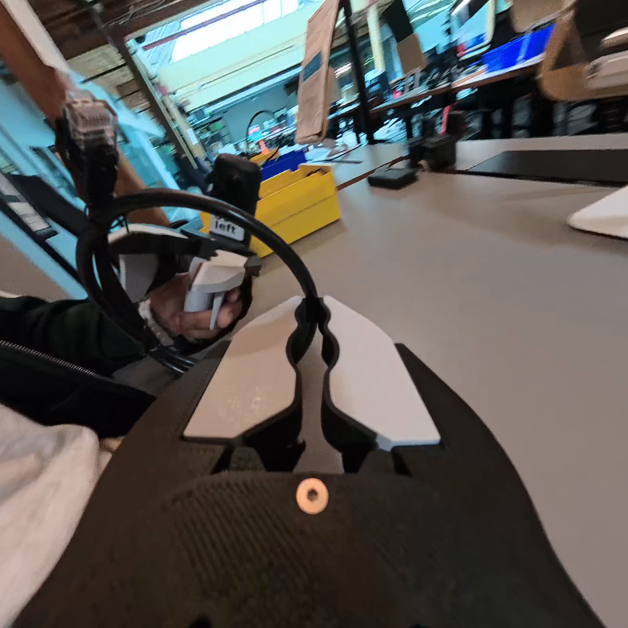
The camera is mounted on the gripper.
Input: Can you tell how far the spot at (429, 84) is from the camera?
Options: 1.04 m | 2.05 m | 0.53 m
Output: 2.05 m
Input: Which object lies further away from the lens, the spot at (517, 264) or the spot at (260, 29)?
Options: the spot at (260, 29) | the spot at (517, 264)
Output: the spot at (260, 29)
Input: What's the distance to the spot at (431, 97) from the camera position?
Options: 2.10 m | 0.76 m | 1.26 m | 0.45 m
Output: 2.10 m
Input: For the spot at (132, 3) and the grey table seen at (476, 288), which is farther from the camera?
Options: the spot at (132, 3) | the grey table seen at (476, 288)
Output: the spot at (132, 3)
